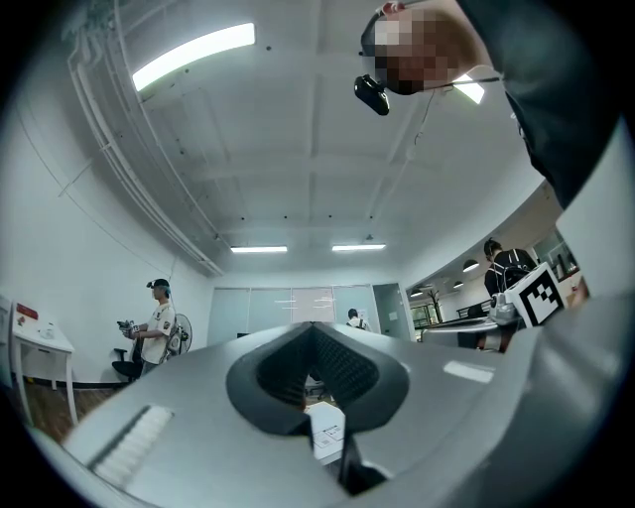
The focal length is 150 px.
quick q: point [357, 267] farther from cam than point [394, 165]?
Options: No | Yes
Yes
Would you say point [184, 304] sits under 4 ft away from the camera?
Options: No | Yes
No
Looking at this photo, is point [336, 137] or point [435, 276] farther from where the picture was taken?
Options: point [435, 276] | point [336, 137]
point [435, 276]
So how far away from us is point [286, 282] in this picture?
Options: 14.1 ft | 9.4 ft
14.1 ft
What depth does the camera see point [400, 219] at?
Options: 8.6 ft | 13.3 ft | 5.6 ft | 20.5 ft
13.3 ft
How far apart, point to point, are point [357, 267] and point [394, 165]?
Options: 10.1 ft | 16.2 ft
10.1 ft
